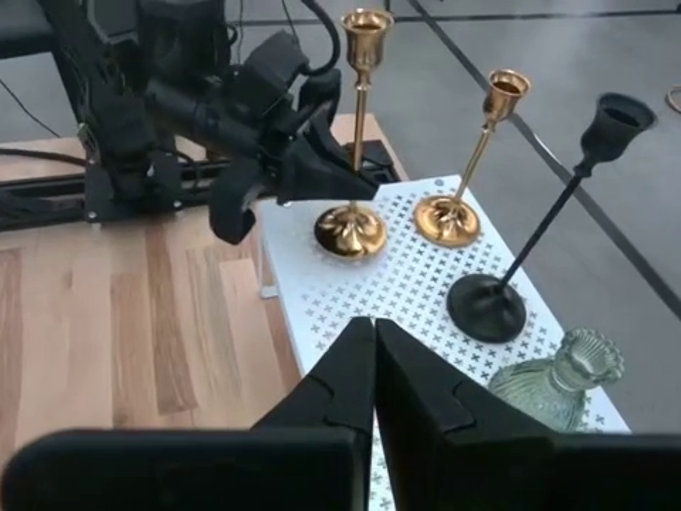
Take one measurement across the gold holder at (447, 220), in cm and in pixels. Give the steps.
True size: about 16.3 cm
Opposite edges: (436, 243), (520, 75)
Size in the image = sqrt((520 - 436)^2 + (243 - 75)^2) = 188 px
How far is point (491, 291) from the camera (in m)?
0.389
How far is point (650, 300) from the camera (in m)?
1.783
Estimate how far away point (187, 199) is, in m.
0.635
